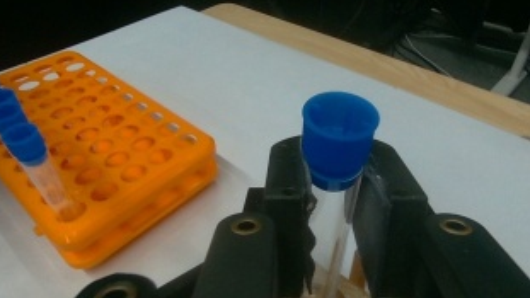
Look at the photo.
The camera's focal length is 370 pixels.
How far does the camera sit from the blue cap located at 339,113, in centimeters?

7.1 cm

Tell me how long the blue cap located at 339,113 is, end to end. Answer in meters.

0.020 m

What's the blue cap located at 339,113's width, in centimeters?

1.3 cm

